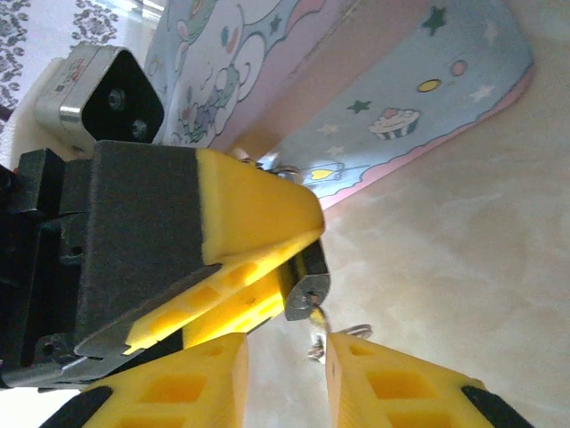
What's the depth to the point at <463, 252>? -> I'd estimate 123 mm.
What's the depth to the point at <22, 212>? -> I'd estimate 94 mm.
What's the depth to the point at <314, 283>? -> I'd estimate 103 mm.
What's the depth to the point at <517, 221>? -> I'd estimate 110 mm.
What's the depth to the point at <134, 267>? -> I'd estimate 84 mm.
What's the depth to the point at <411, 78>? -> I'd estimate 94 mm.
